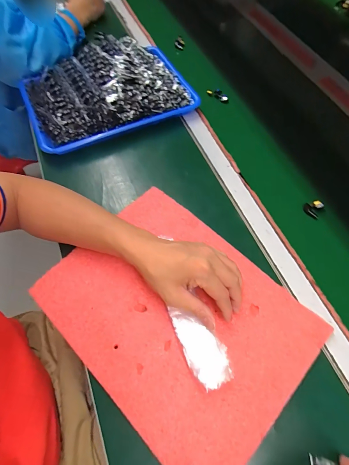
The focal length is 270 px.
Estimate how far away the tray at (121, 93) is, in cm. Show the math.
Opposite edges: (30, 124), (181, 75)
Real size: about 33.0 cm
Size in the image = sqrt((181 - 30)^2 + (124 - 75)^2) = 159 px
Depth = focal length * real size / size in the image = 270 * 33.0 / 159 = 56.0 cm
